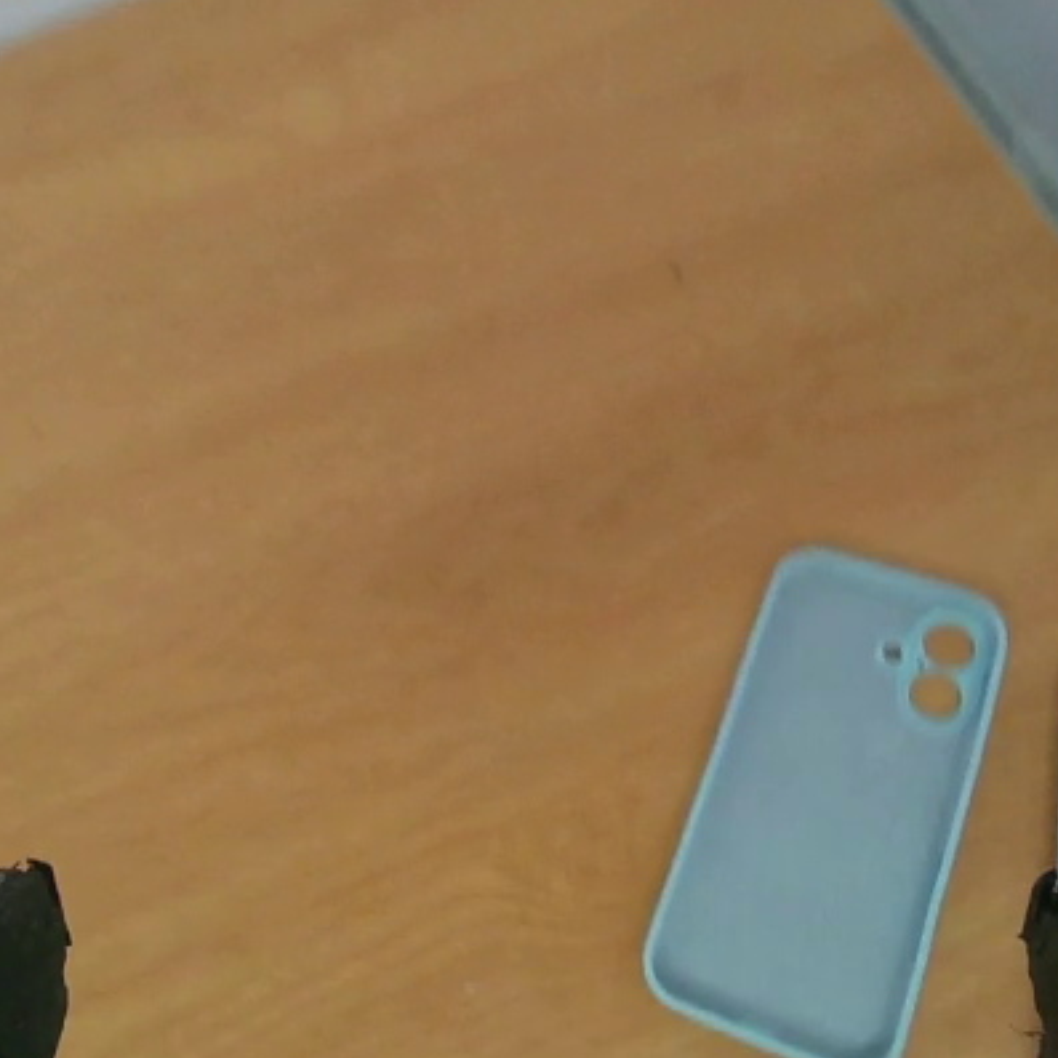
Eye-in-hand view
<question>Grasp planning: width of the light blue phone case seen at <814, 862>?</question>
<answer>7.7 centimeters</answer>
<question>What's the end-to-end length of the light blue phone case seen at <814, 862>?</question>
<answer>15.6 centimeters</answer>
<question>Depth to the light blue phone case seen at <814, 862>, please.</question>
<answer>32.1 centimeters</answer>
